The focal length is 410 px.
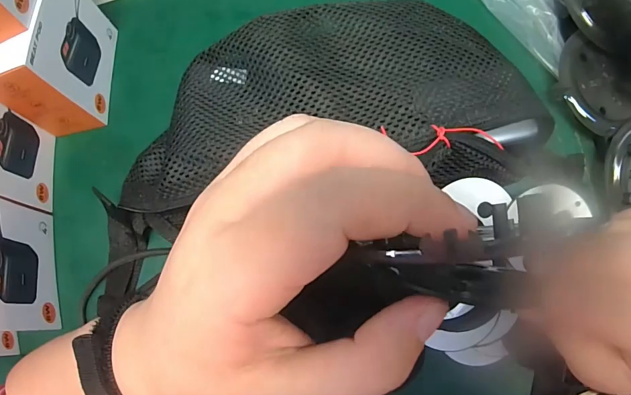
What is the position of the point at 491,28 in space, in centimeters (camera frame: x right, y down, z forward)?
(13.8, -13.2, 28.5)

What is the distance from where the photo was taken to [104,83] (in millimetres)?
311

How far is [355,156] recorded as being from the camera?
0.10 metres

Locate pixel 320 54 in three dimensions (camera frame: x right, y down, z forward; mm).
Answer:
(2, -85, 237)

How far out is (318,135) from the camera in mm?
103

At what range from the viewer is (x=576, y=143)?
263mm

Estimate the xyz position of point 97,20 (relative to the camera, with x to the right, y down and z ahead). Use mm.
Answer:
(-195, -141, 298)

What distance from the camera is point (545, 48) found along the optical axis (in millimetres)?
271

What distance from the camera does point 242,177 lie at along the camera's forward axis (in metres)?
0.10

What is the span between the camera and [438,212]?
92 mm

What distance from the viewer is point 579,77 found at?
9.70 inches

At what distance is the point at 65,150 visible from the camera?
1.057 ft
